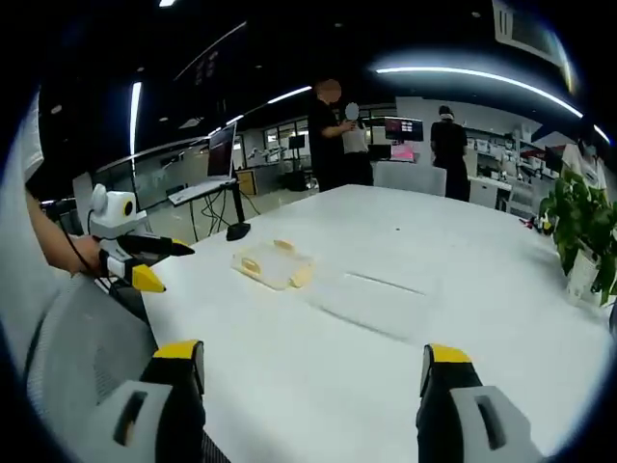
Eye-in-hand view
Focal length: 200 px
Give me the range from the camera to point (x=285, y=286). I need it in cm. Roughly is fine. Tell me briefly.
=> The camera sees point (x=285, y=286) at a depth of 35 centimetres.
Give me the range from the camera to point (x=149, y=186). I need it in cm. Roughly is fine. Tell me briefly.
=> The camera sees point (x=149, y=186) at a depth of 396 centimetres.
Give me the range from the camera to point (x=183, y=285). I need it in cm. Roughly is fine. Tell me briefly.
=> The camera sees point (x=183, y=285) at a depth of 38 centimetres.
